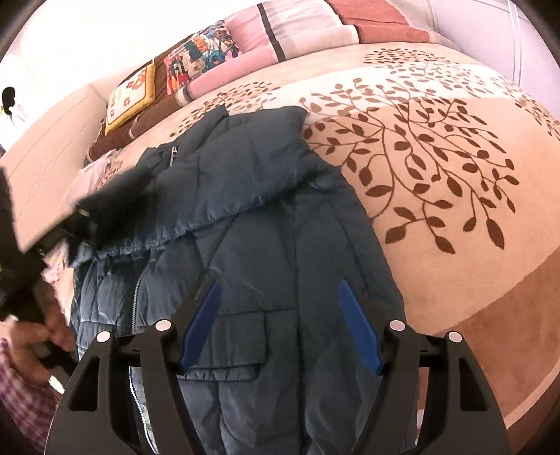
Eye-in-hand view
depth from camera for the dark teal quilted jacket at <273, 223>
Give it in mm. No need to be exact. Spell it out. two hundred eleven millimetres
What distance is there between point <396, 185> and point <232, 252>, in mm? No need to be exact. Spell it out. one hundred eighty-nine millimetres
Okay, point <244, 52> versus point <312, 251>: which one's closer to the camera? point <312, 251>
the depth at point <298, 291>, in mm? No need to be exact. Spell it out. one hundred sixty-six millimetres
